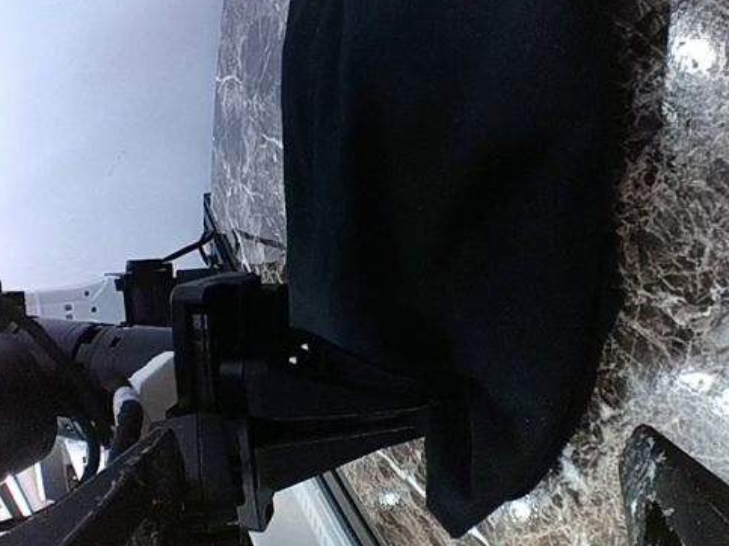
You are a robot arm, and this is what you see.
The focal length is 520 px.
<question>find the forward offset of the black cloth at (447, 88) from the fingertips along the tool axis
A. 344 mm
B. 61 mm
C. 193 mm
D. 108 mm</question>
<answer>D</answer>
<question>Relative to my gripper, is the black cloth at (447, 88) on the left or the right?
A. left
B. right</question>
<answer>B</answer>
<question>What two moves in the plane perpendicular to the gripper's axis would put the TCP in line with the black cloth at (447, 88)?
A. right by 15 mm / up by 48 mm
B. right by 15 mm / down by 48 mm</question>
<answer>A</answer>
